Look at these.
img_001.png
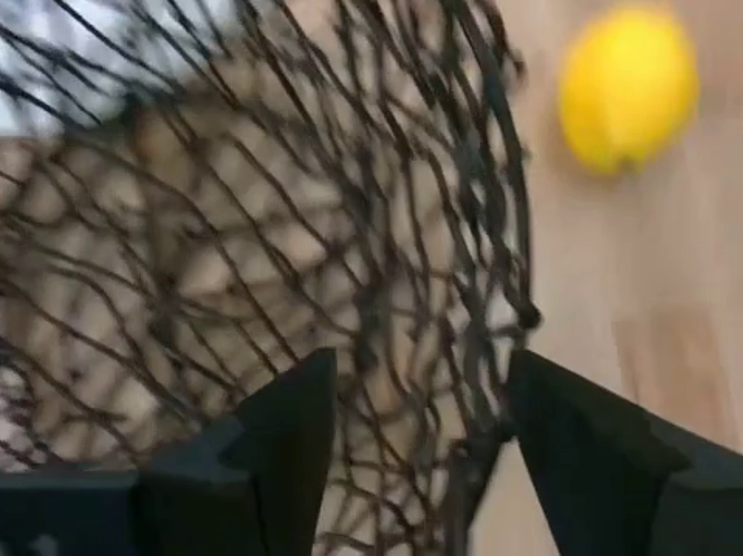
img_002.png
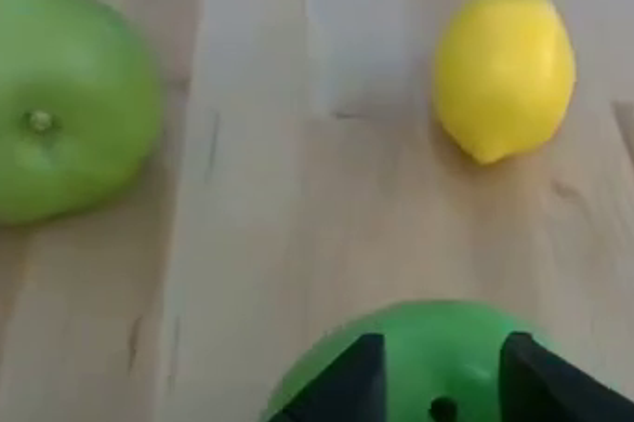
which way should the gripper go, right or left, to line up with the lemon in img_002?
Right

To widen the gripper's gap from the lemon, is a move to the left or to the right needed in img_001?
Left

